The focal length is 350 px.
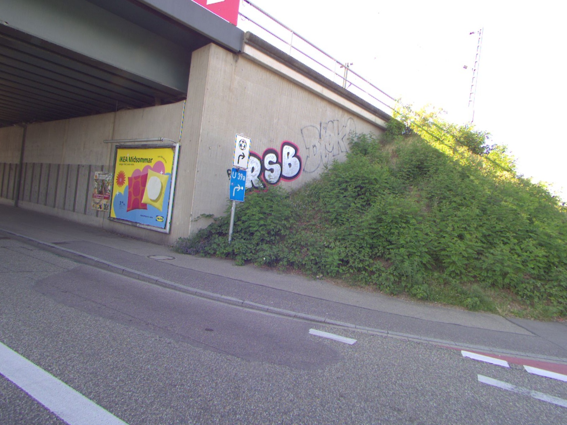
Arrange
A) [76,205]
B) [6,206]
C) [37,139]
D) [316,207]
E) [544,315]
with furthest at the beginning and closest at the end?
1. [6,206]
2. [37,139]
3. [76,205]
4. [316,207]
5. [544,315]

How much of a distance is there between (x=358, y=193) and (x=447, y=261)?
12.4 feet

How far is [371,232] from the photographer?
29.2ft

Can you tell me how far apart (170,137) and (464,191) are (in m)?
9.18

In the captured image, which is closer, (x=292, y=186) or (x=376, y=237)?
(x=376, y=237)

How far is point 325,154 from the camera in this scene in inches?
578

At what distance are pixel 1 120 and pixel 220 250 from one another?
67.8 ft

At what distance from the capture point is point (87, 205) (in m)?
14.6

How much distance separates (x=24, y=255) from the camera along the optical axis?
8.22 m

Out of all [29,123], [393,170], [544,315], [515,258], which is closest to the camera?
[544,315]

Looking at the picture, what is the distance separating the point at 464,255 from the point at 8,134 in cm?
2527

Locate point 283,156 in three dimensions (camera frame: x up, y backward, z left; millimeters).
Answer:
(1975, -12911, 8)

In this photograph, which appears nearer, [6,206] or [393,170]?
[393,170]

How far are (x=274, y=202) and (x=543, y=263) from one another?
7781 mm

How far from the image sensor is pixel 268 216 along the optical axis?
11624 millimetres

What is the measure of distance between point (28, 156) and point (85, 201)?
7398mm

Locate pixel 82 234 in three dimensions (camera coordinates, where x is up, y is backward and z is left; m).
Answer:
(-0.72, -11.73, 6.77)

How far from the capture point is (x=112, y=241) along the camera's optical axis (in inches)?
429

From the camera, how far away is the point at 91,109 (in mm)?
15694

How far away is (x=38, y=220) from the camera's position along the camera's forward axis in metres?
14.8

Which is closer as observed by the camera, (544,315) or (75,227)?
(544,315)

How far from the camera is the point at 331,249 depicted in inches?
378

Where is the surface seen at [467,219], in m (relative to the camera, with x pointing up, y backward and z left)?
(-0.18, -8.90, -4.69)
